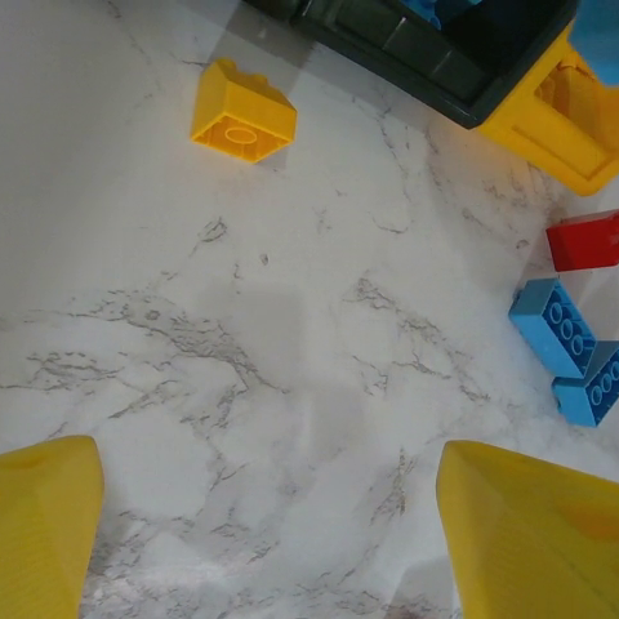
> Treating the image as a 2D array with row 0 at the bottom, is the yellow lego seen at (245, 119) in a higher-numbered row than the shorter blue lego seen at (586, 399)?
Yes.
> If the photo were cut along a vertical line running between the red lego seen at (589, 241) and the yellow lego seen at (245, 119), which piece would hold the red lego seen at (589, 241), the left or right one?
Right.
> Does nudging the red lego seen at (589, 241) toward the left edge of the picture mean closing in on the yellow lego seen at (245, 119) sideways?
Yes.
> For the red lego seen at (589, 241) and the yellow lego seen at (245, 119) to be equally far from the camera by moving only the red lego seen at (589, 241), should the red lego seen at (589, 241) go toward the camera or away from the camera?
Toward the camera.
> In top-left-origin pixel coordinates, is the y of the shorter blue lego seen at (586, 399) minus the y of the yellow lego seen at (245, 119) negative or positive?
Positive.
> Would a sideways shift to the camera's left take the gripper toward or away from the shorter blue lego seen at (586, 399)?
Away from.
